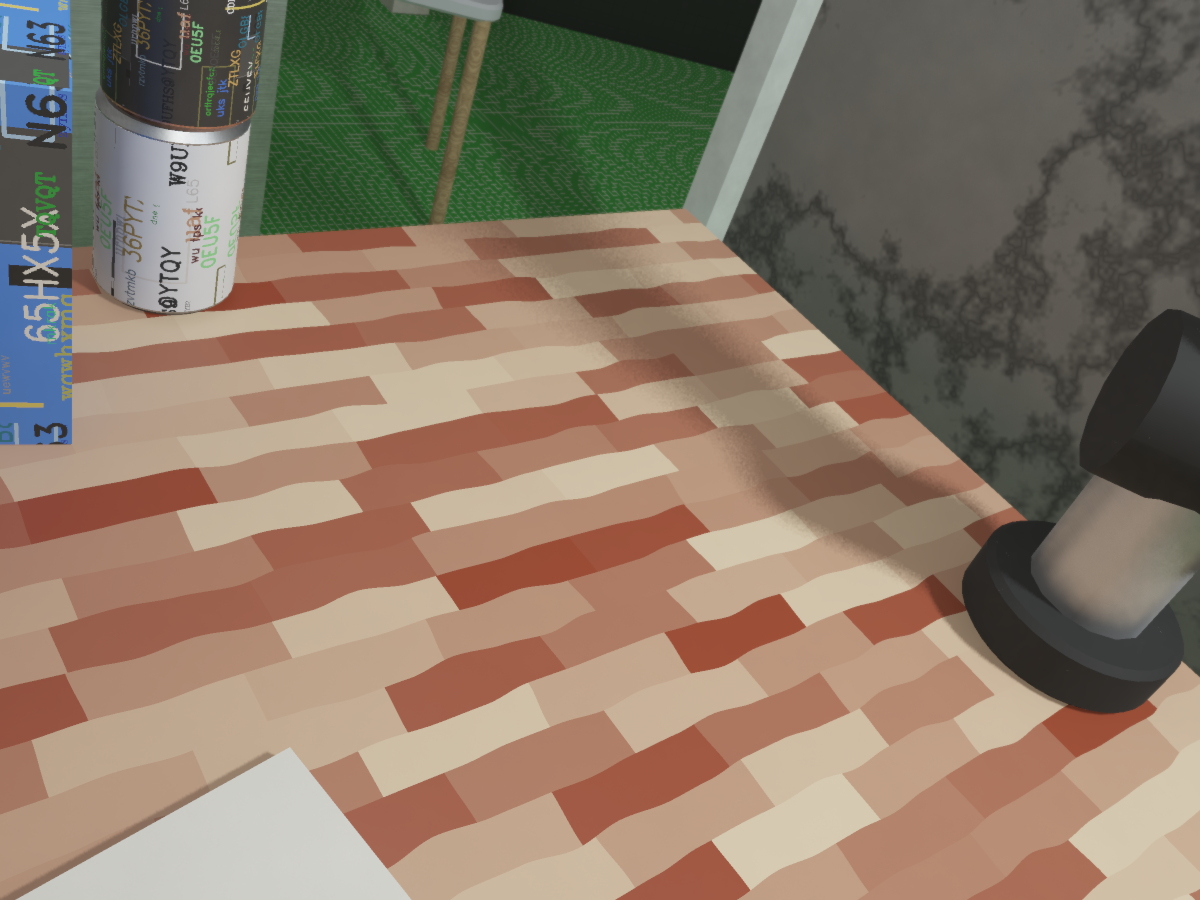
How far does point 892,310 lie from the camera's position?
84.8cm

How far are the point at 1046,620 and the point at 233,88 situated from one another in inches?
19.25

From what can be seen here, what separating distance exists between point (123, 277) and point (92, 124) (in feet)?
3.77

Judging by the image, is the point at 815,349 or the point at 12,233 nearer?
the point at 12,233

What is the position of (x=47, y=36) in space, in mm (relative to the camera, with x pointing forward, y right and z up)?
(432, -216, 162)

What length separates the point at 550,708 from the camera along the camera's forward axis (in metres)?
0.48

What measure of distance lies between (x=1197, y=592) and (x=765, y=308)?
1.121 feet

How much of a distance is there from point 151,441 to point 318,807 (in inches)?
8.51

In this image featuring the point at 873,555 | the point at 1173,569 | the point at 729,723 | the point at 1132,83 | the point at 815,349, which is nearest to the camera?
the point at 729,723

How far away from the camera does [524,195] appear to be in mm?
2381

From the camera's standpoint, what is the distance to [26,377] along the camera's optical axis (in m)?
0.48

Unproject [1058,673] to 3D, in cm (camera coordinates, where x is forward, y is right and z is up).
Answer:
(57.0, 23.7, -11.5)

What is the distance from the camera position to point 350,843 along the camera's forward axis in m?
0.40

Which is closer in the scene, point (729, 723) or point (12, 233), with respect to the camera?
point (12, 233)

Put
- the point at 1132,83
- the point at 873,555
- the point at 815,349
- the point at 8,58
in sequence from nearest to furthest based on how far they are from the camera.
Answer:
the point at 8,58 → the point at 873,555 → the point at 1132,83 → the point at 815,349

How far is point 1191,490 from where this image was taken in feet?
1.68

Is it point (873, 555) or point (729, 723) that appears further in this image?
point (873, 555)

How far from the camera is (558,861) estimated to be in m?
0.43

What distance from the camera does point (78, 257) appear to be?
24.43 inches

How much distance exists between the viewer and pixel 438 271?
2.363 feet

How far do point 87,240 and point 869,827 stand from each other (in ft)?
5.17

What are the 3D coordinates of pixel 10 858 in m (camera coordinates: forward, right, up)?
(0.369, -0.197, -0.136)

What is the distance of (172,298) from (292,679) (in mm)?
248
